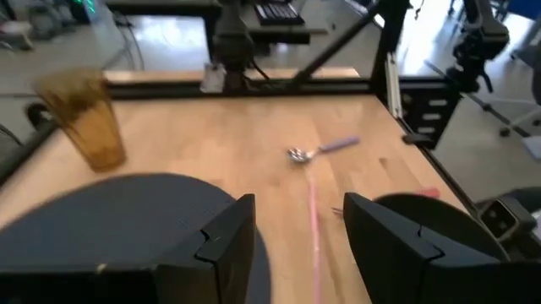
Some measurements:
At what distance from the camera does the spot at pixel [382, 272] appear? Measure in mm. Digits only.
77
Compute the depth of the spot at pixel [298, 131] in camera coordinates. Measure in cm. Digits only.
57.1
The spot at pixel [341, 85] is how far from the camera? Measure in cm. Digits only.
70.5
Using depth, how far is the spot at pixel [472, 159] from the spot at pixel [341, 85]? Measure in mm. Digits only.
1656
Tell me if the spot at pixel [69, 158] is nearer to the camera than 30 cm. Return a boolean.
false
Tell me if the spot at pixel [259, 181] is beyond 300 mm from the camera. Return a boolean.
true
